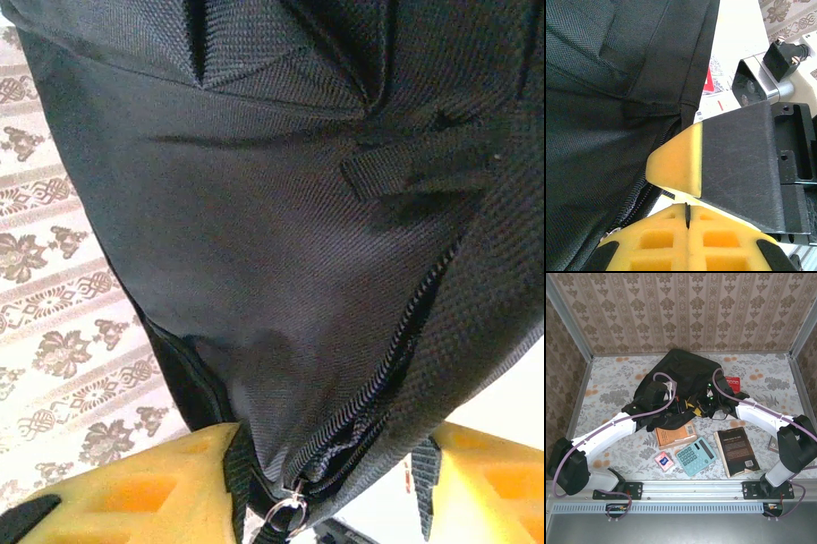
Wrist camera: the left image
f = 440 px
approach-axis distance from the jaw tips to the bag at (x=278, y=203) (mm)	66
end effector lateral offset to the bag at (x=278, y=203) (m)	left by 0.015
